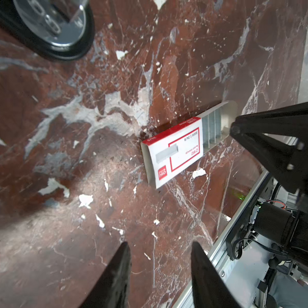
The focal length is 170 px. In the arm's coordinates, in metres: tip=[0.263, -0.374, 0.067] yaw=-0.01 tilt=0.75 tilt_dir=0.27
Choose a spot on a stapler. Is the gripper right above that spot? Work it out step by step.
Stapler: at (53, 26)
Spot straight below the gripper: (109, 208)
Offset right in the image ~ -0.025 m
Offset up in the image ~ 0.105 m
Image right, in the arm's axes = (cos(yaw), sin(yaw)) = (cos(-0.01), sin(-0.01)) = (1.000, -0.010)
Image up, in the arm's axes = (-sin(yaw), cos(yaw)) = (0.010, 1.000)
Move = offset right * image right + offset up * image up = -0.025 * (1.000, -0.010) + 0.105 * (0.010, 1.000) = (-0.024, 0.105) m
Goal = tip + move = (0.263, -0.374) + (-0.024, 0.105) = (0.239, -0.269) m
Distance to move = sqrt((-0.024)**2 + 0.105**2) = 0.108 m
Lined up (within 0.02 m)? 0.108 >= 0.02, so no
